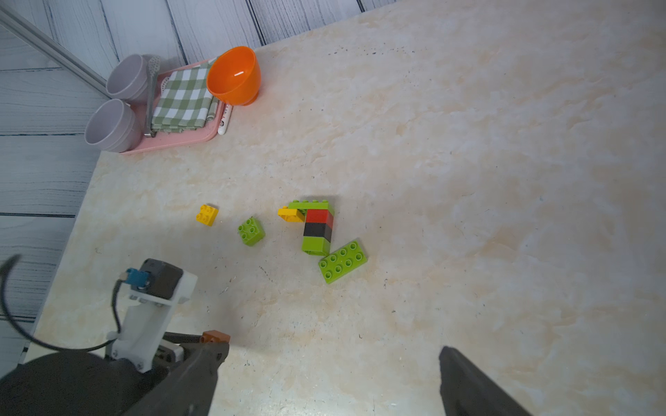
Seen from the reverse side of a transparent slide of this photo, which side of the long lime brick at (342, 262) is the yellow brick at (207, 214) on: right or left?
A: right
B: left
A

If someone behind the camera can't find the long lime brick at (342, 262), should I say check to the right or left of the yellow brick at (207, 214)?
A: left
B: right
B

